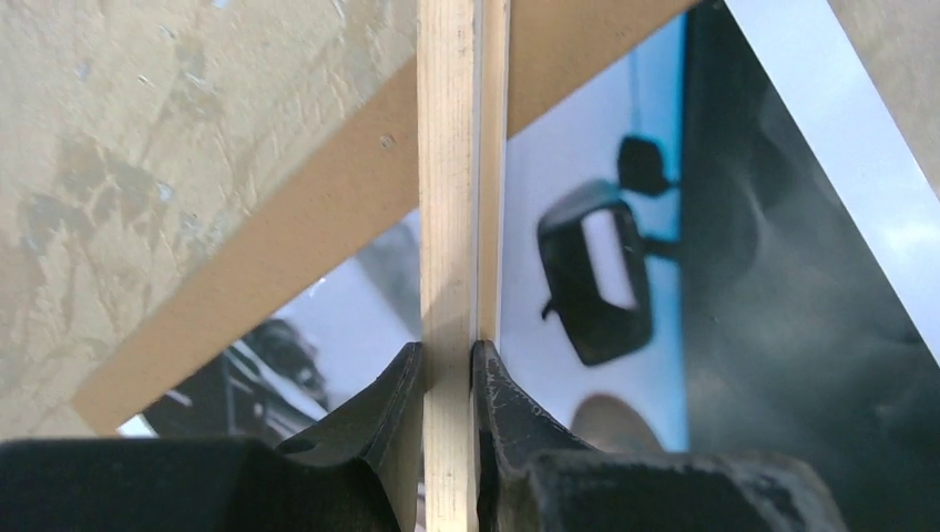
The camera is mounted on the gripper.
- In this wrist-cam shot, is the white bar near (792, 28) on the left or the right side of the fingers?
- The white bar near (792, 28)? right.
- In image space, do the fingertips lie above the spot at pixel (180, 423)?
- Yes.
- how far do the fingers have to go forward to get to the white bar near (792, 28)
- 0.042 m.
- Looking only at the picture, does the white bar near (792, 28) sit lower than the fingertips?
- No.
